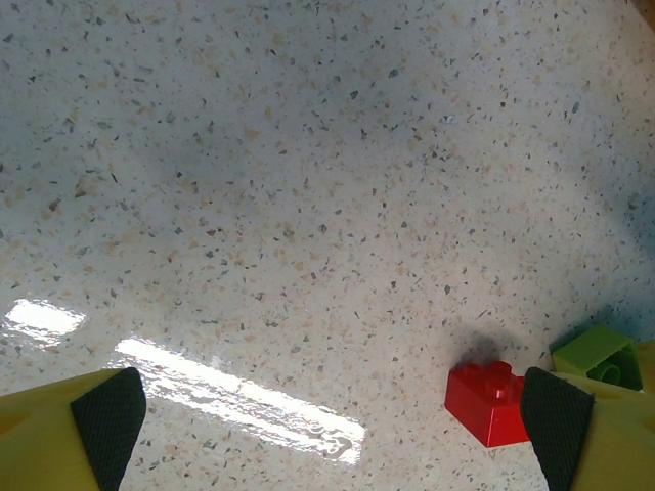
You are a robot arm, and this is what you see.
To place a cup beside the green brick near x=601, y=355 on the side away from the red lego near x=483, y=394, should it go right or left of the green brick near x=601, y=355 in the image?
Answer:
right
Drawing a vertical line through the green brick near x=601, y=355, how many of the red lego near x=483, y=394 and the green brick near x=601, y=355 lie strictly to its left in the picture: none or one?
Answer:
one
